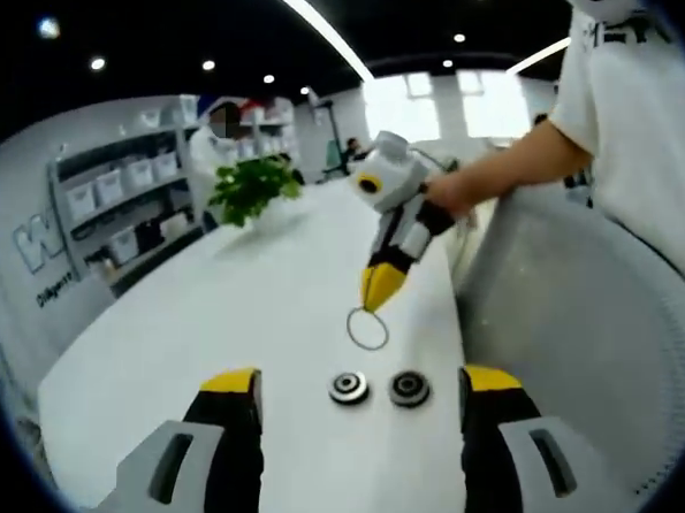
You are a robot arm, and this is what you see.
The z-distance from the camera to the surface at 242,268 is 65.1 centimeters.
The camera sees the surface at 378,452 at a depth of 17.3 centimeters.
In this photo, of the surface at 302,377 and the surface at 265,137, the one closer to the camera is the surface at 302,377.
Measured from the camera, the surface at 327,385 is 26.2 centimeters away.
